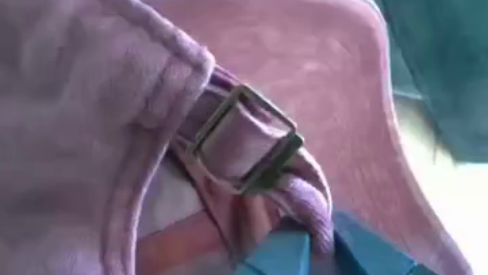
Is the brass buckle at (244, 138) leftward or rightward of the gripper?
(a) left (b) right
a
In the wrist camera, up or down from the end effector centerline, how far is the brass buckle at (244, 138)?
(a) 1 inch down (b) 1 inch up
b
